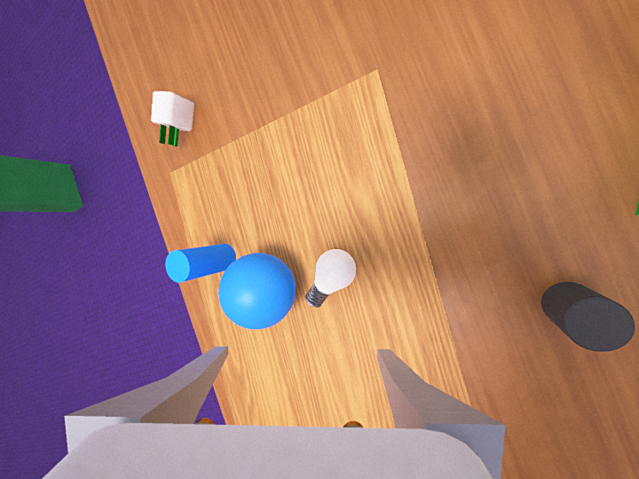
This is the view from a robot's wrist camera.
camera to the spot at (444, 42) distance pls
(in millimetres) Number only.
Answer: 216
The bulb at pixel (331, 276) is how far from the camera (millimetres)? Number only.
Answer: 228
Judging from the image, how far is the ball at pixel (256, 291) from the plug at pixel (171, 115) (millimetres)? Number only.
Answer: 202
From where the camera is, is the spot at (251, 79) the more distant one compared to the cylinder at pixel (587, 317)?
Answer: Yes.
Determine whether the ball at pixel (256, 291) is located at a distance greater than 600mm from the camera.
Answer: No.
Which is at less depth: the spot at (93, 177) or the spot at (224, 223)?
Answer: spot at (224, 223)
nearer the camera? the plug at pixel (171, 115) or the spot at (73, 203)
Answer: plug at pixel (171, 115)
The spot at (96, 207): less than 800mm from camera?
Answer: No.
